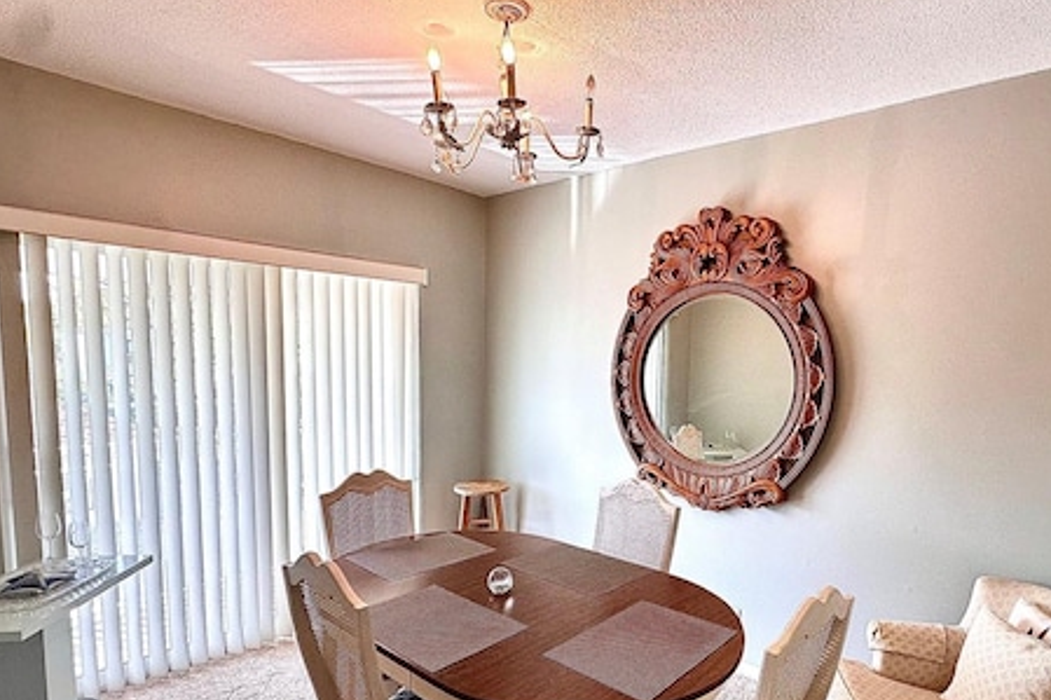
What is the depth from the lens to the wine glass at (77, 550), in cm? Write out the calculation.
Edge pixels: (73, 521), (78, 572)
Real span across the line of sight ≈ 21.2 cm
Span in pixels = √((78 - 73)² + (572 - 521)²) = 51 px
Focal length ≈ 600 px
Depth = focal length · real span / span in pixels = 600 · 21.2 / 51 = 249.4 cm
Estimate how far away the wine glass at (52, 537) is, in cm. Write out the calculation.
Edge pixels: (50, 510), (53, 562)
Real span across the line of sight ≈ 20.0 cm
Span in pixels = √((53 - 50)² + (562 - 510)²) = 52 px
Depth = focal length · real span / span in pixels = 600 · 20.0 / 52 = 230.8 cm
